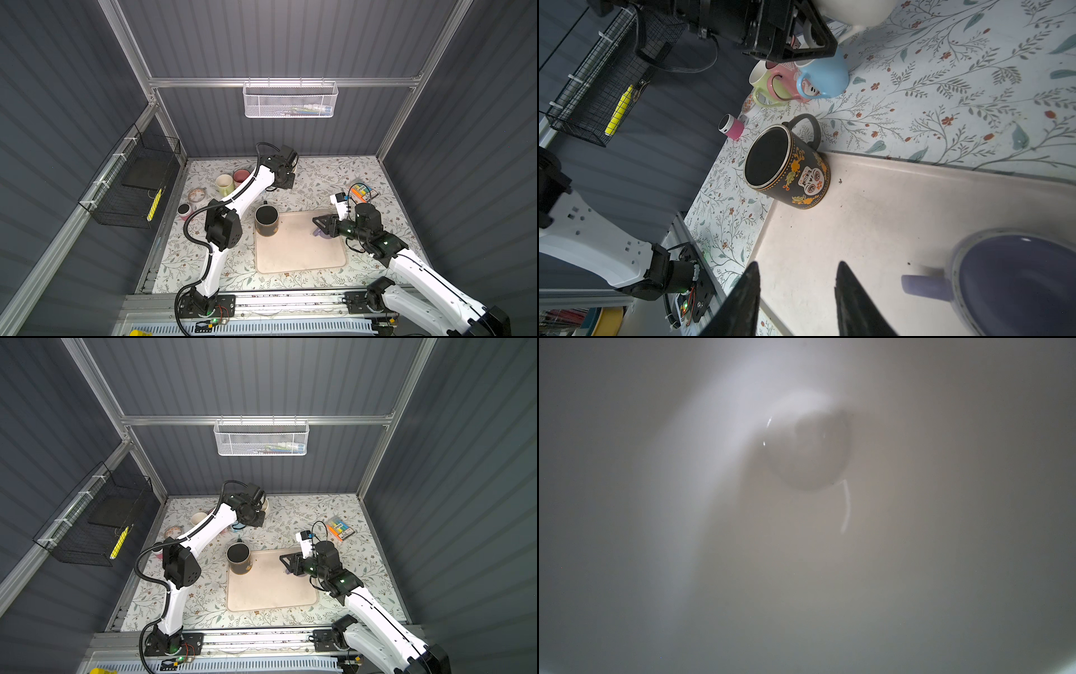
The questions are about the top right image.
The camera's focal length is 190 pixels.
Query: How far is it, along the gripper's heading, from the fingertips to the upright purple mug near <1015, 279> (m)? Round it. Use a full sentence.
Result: Looking down the gripper's axis, the fingertips are behind the upright purple mug near <1015, 279> by 0.01 meters.
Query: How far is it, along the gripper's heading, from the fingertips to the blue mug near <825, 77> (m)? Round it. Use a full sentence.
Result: Looking down the gripper's axis, the fingertips are behind the blue mug near <825, 77> by 0.33 meters.
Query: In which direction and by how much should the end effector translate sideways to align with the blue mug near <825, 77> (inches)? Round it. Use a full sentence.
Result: Relative to the jaws, the side-to-side position of the blue mug near <825, 77> is 2 inches to the right.
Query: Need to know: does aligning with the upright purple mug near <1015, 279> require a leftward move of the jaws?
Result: No.
